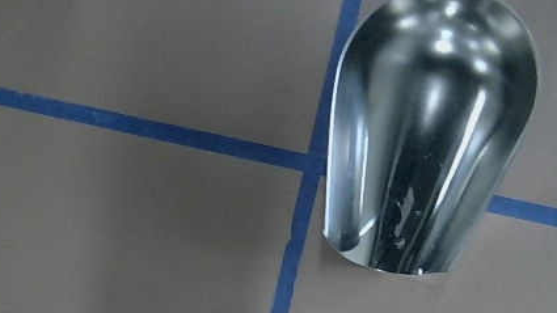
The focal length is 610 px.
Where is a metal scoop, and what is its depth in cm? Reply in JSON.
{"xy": [435, 139], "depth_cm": 30.0}
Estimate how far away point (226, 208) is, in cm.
33.9
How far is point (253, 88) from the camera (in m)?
0.336
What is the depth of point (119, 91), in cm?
33.9
